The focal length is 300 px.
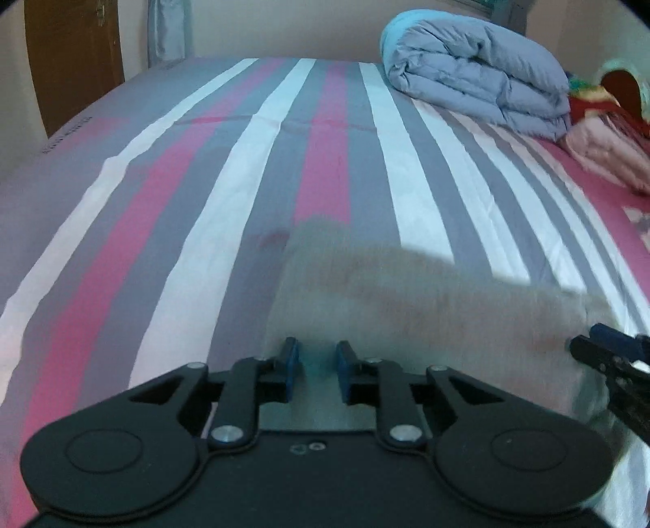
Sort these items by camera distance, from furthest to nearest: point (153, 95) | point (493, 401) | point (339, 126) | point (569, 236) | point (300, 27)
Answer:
point (300, 27) > point (153, 95) > point (339, 126) > point (569, 236) > point (493, 401)

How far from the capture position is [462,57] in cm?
54.3

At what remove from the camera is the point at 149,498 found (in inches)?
1.41

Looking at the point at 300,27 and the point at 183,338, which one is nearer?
the point at 183,338

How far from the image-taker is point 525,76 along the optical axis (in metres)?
0.49

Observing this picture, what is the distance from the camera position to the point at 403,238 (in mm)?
289

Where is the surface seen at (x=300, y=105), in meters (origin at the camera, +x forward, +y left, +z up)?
(0.517, 0.038, 0.338)

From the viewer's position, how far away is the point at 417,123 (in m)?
0.50

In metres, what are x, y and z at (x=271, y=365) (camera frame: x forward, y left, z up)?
(0.109, 0.018, -0.034)

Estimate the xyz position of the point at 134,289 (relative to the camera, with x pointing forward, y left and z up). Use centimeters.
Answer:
(22.0, 15.8, -1.0)

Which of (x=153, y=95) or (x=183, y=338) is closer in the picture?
(x=183, y=338)

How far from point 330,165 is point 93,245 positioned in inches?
11.98

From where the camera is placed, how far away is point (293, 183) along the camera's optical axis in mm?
336

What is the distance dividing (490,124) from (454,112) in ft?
0.33

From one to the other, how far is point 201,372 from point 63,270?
0.27 m

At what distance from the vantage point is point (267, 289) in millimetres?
230

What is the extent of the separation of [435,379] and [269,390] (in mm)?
57

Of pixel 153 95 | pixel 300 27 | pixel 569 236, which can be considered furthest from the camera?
pixel 300 27

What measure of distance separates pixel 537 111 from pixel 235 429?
93.5 cm

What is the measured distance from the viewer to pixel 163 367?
181mm

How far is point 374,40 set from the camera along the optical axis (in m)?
1.14

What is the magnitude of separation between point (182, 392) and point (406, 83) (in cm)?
79.2

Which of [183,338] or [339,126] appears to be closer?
[183,338]
